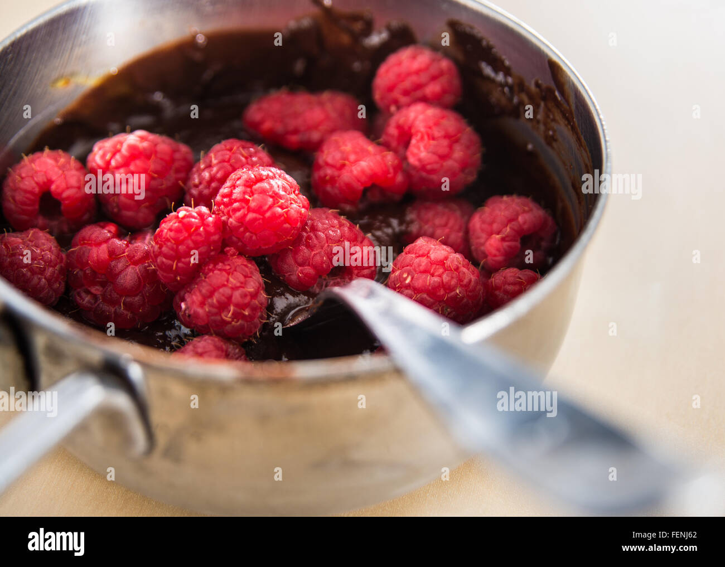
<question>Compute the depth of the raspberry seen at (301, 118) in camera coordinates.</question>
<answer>~9 inches</answer>
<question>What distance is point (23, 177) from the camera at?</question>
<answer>~9 inches</answer>
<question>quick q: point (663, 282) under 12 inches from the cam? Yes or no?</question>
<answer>yes</answer>
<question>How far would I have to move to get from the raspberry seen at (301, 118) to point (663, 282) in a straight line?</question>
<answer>~4 inches</answer>
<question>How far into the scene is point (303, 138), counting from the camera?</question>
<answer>~9 inches</answer>
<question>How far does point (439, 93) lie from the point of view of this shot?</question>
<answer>~9 inches</answer>
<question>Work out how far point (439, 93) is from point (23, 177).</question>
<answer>~4 inches</answer>
